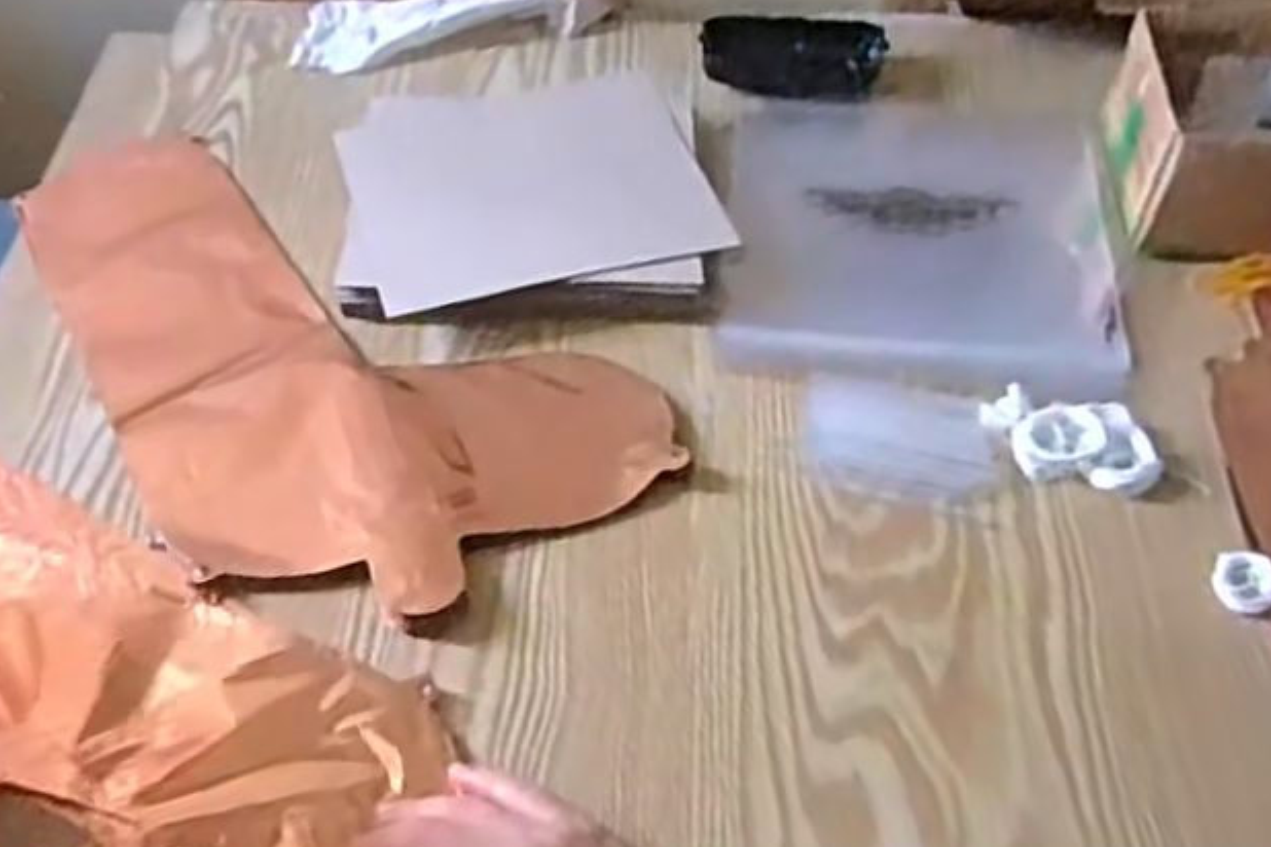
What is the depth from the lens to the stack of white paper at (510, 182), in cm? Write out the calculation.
Edges: (333, 284), (726, 212)
True span parallel to the image plane ≈ 22.2 cm
Span in the image = √((726 − 333)² + (284 − 212)²) = 400 px
Focal length ≈ 1260 px
Distance = focal length × true span ÷ span in the image = 1260 × 22.2 ÷ 400 = 69.9 cm
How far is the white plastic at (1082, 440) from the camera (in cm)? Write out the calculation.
Edges: (979, 423), (1160, 457)
True span parallel to the image plane ≈ 8.5 cm
Span in the image = √((1160 − 979)² + (457 − 423)²) = 184 px
Distance = focal length × true span ÷ span in the image = 1260 × 8.5 ÷ 184 = 58.2 cm
